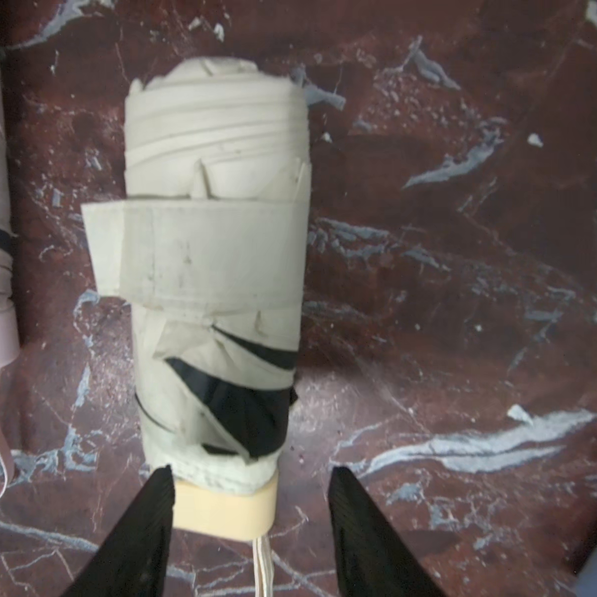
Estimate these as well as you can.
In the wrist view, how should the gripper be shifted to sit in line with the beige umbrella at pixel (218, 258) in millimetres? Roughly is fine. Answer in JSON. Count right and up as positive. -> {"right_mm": -10, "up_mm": 53}
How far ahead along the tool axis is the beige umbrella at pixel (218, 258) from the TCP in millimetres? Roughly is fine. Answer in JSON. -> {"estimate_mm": 29}
